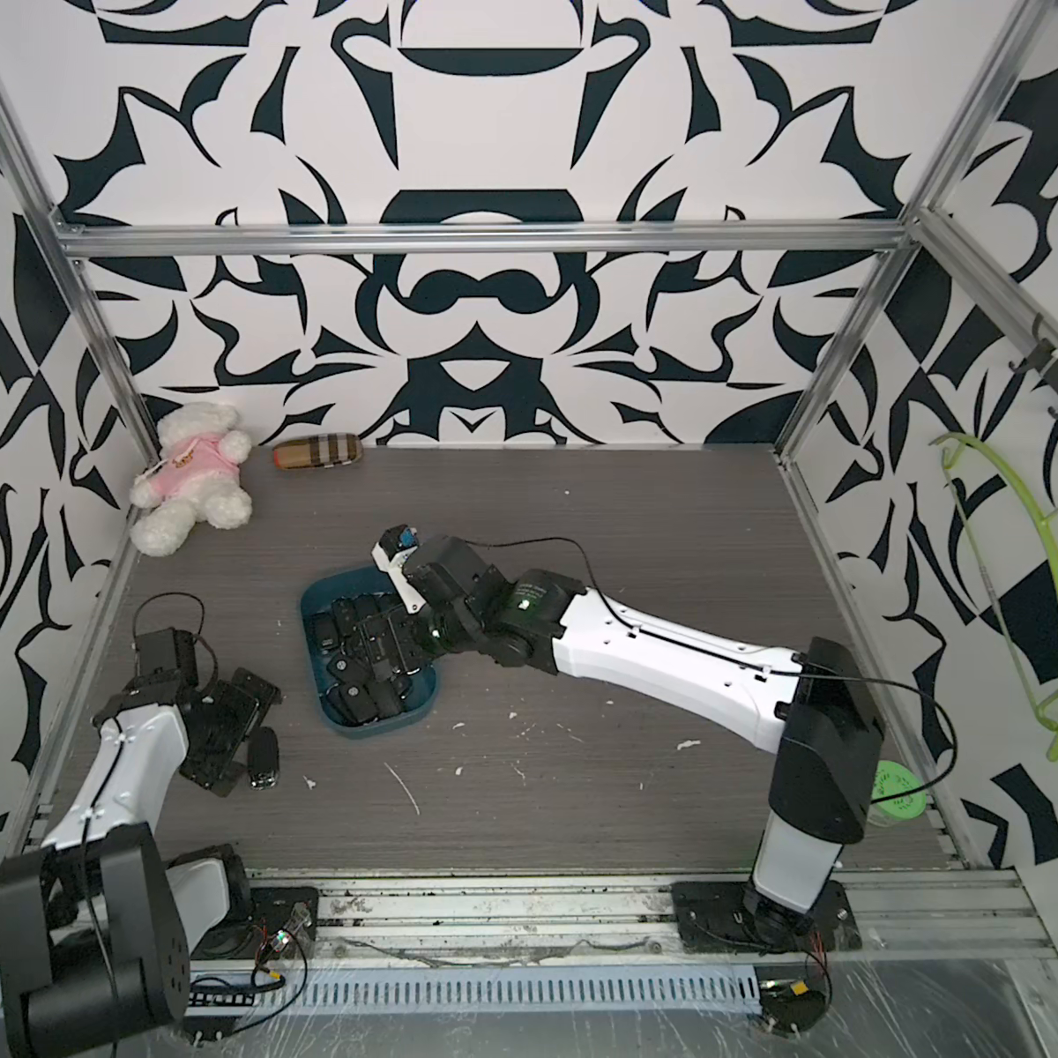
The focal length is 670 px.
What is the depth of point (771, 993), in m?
0.73
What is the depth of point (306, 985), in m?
0.71
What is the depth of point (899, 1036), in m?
0.69
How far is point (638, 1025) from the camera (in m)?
0.70
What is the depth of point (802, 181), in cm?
90.8
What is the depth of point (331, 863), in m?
0.80
